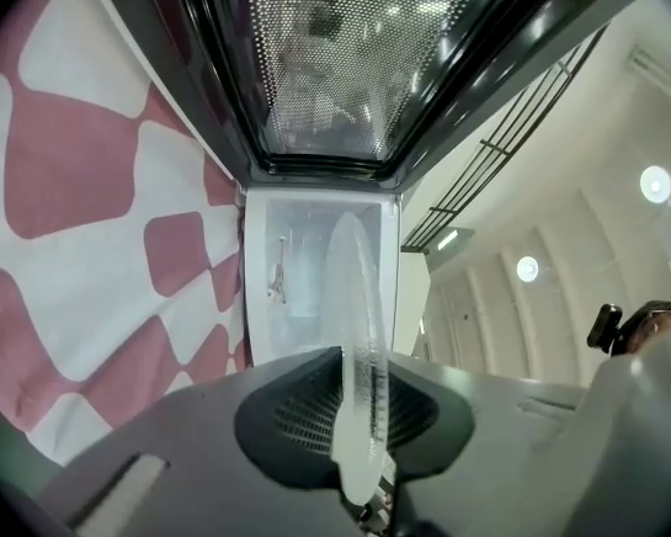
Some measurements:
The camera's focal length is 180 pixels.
Operator: What's the camera-distance offset of pixel x=514, y=254 beyond pixel x=278, y=102?
[A] 2.375 meters
[B] 1.318 meters
Robot: [A] 2.375 meters
Operator: How far off is pixel x=374, y=180 from pixel x=469, y=394?
[A] 0.235 meters
[B] 0.446 meters
[C] 0.124 meters
Robot: [A] 0.235 meters
Operator: Which is nearer to the camera, would you say: pixel x=255, y=356 or pixel x=256, y=170?
[A] pixel x=256, y=170
[B] pixel x=255, y=356
Robot: [A] pixel x=256, y=170
